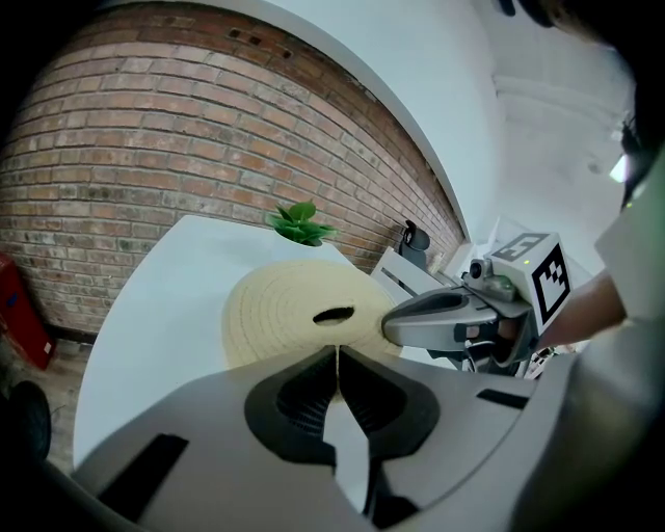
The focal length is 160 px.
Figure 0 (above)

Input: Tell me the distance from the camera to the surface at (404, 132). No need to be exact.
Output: Approximately 65cm
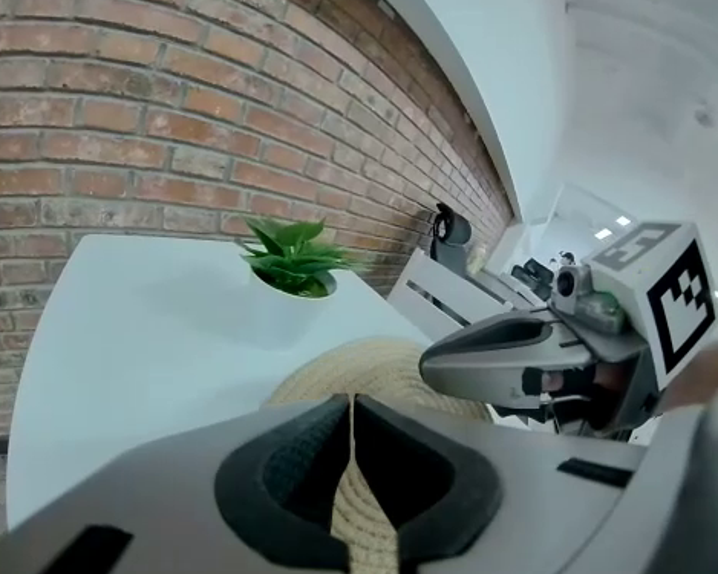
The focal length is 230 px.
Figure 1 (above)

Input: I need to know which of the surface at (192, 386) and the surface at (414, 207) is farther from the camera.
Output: The surface at (414, 207)
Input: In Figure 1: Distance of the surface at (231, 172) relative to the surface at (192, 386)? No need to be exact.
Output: Approximately 43cm
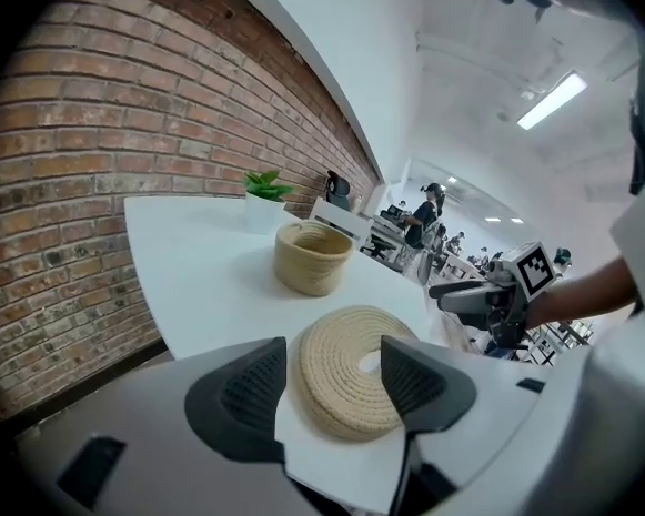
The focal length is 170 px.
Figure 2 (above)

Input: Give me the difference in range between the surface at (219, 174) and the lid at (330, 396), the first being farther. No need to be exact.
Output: Approximately 42cm
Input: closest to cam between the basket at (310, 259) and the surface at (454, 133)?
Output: The basket at (310, 259)
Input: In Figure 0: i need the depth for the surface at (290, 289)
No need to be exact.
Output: Approximately 16cm
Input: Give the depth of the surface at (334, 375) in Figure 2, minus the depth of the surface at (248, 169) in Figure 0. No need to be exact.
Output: -27cm
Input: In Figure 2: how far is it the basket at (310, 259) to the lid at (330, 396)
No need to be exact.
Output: Approximately 18cm
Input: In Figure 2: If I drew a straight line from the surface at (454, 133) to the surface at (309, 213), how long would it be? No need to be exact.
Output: Approximately 306cm
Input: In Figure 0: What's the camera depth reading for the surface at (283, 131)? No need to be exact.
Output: Approximately 43cm
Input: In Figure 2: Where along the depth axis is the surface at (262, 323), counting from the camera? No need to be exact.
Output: Approximately 21cm
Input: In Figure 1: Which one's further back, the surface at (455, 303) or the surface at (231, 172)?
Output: The surface at (455, 303)
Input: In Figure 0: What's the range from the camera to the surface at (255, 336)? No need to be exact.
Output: Approximately 11cm
